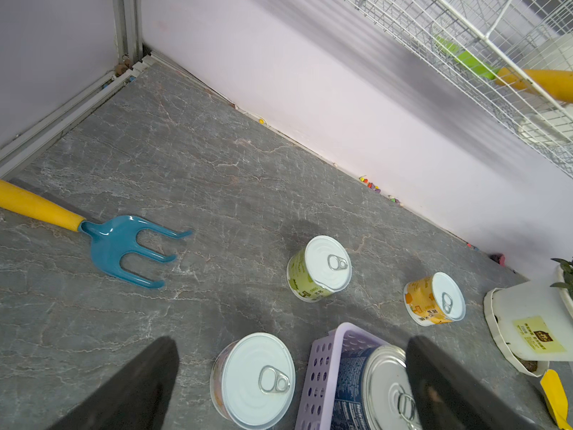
The basket at (x=347, y=338) lies ahead of the gripper tips, along the gripper axis, by 13.0 centimetres.
The lateral shift required before the jaws line up with the basket at (x=347, y=338) is 7.1 centimetres right.
